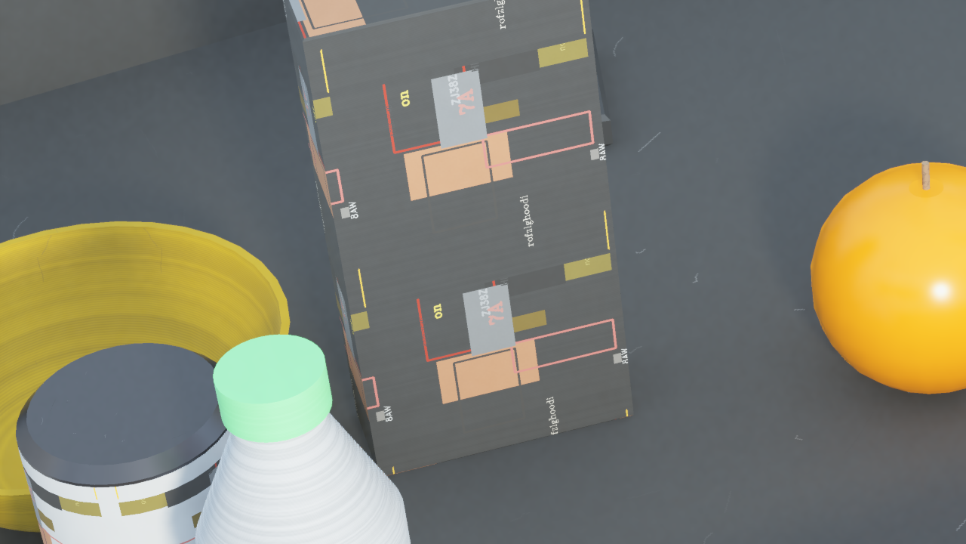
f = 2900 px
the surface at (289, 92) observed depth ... 122.5 centimetres
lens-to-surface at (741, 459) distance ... 99.4 centimetres
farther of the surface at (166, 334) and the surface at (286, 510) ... the surface at (166, 334)
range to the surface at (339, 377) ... 105.9 centimetres
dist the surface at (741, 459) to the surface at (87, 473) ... 25.8 centimetres
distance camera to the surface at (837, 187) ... 112.1 centimetres
